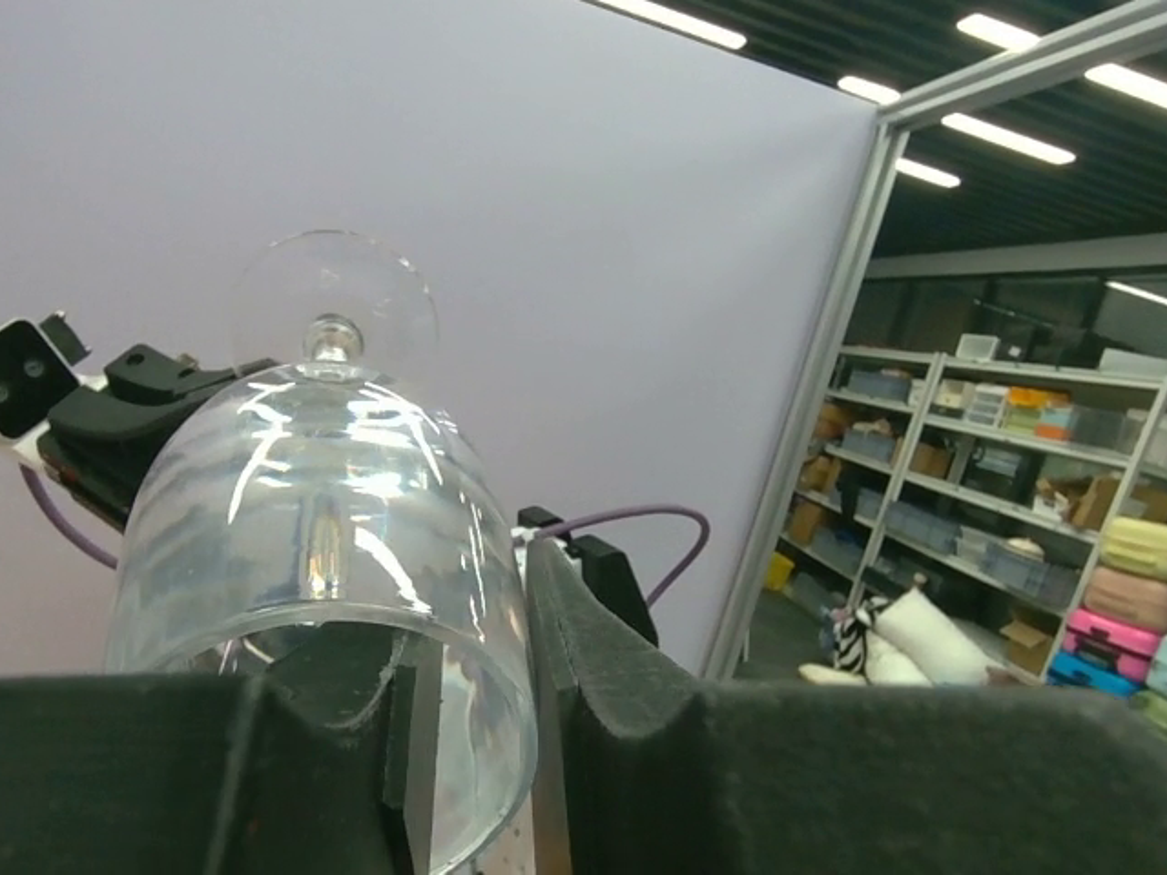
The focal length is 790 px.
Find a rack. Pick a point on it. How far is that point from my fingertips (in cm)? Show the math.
Where the fingertips would meet: at (482, 543), depth ≈ 14.9 cm
Rack: at (1156, 392), depth ≈ 349.3 cm
Ahead = object depth − fingertip depth = 349.3 − 14.9 = 334.4 cm
Right of the fingertips ≈ 301.4 cm
Down from the fingertips ≈ -25.5 cm
Distance = √(ahead² + right² + down²) = √(334.4² + 301.4² + (-25.5)²) = 450.9 cm
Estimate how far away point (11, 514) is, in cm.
83.7
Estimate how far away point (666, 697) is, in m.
0.071
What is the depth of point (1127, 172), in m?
3.444
